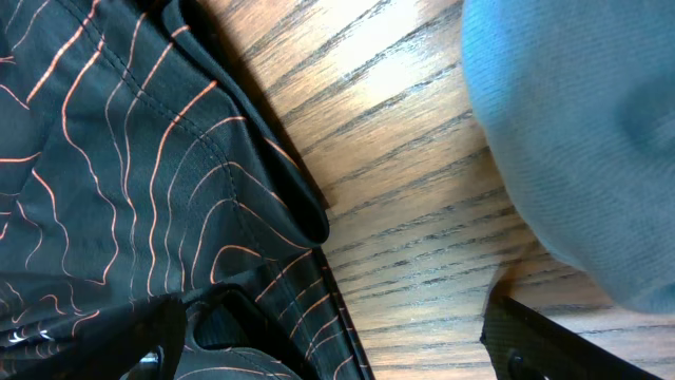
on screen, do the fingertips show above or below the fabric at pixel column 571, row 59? below
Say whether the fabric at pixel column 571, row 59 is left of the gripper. no
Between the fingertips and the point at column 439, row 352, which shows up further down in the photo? the point at column 439, row 352
